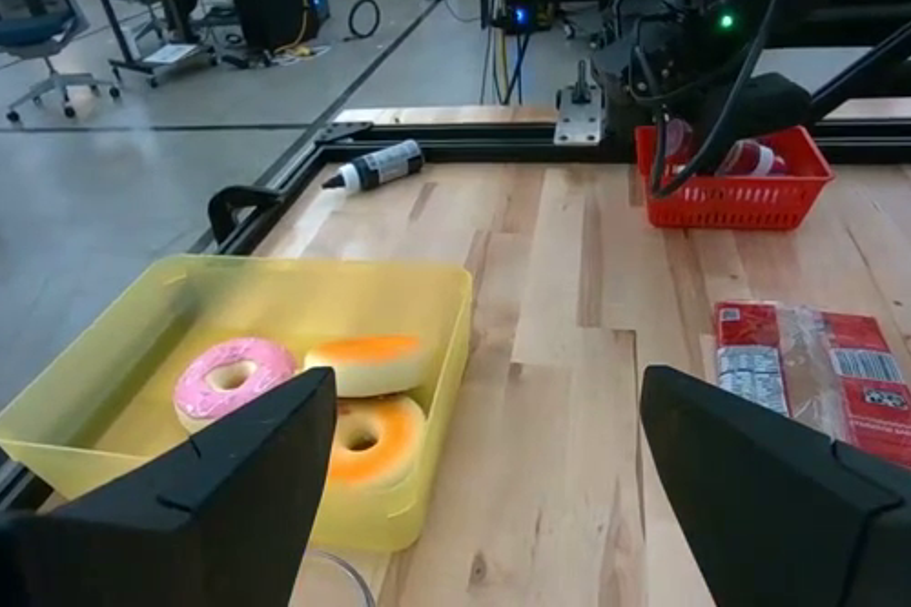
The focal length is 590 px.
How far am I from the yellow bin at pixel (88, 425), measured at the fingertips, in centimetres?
38.2 centimetres
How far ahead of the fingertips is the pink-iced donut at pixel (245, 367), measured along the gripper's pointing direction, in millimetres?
269 millimetres
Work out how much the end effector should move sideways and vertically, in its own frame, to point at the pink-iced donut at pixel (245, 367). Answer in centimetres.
Left by 14.6 centimetres, down by 13.9 centimetres
